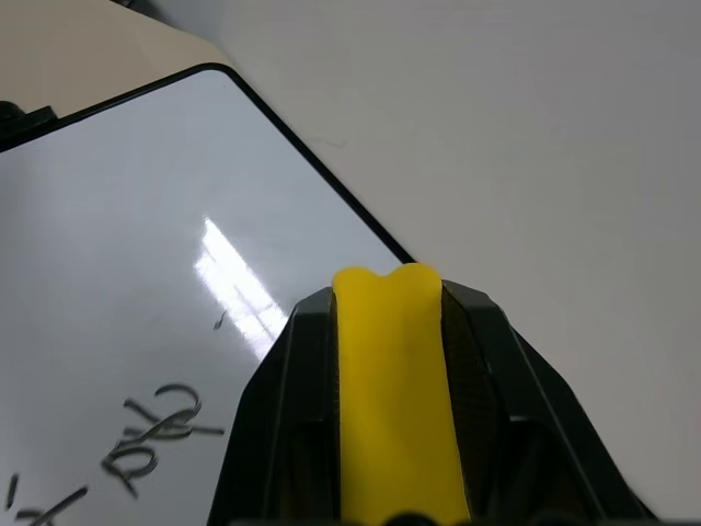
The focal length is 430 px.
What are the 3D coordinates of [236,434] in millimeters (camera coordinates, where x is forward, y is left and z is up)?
(61, 16, -24)

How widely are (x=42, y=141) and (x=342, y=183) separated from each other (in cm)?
12.0

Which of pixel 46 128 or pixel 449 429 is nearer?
pixel 449 429

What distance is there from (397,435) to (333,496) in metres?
0.02

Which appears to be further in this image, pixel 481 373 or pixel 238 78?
pixel 238 78

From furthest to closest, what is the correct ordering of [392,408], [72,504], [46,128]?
[46,128]
[72,504]
[392,408]

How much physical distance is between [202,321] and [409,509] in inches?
3.56

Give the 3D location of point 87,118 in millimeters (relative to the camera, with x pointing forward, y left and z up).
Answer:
(176, 107, 60)

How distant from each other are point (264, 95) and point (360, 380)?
6.04 inches

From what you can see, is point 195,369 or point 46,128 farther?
point 46,128

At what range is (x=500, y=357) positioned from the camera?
0.07 m

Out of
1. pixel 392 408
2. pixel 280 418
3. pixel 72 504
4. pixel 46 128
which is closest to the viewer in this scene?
pixel 280 418

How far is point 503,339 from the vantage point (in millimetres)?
71

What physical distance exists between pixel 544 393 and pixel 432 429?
0.080 feet

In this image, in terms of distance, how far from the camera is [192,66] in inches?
7.82

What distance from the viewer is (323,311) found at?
8.3cm

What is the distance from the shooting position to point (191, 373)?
132 millimetres

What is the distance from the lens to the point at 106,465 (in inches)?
4.66

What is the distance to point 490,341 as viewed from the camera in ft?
0.23

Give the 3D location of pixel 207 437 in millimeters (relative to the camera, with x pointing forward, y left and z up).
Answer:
(124, 40, -50)

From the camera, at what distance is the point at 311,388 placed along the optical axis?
0.06 m

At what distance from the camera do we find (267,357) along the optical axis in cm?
7.3

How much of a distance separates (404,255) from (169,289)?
83 mm
